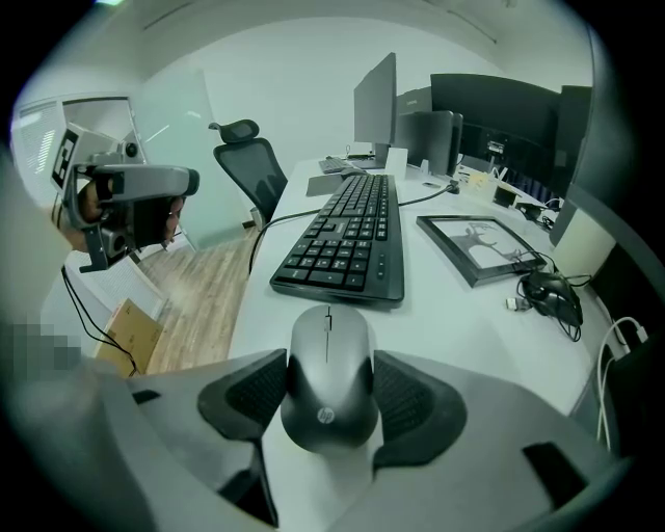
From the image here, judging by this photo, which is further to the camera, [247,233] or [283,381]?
[247,233]

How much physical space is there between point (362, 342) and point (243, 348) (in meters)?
0.11

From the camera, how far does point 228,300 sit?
1.17m

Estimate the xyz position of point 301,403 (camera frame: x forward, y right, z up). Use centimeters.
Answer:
(7.5, -1.8, -7.8)

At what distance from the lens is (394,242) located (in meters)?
0.18

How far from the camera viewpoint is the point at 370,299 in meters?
0.13

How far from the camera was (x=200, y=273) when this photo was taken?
1487 mm

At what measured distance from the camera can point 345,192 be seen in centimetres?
32.3

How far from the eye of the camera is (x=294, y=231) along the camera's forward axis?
0.27 m

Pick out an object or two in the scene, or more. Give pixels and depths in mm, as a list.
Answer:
- black keyboard [353, 234]: 199 mm
- grey mouse [330, 369]: 86 mm

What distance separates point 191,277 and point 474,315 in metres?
2.20

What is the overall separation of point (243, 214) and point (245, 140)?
4.286 ft

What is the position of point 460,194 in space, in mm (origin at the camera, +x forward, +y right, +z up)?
(323, 341, 201)

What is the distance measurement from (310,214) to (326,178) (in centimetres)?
31.7

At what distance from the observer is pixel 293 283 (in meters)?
0.16

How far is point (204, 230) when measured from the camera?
1.81 m

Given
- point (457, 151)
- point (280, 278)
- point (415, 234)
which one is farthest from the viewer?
point (457, 151)

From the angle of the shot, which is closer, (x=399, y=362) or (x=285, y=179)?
(x=399, y=362)
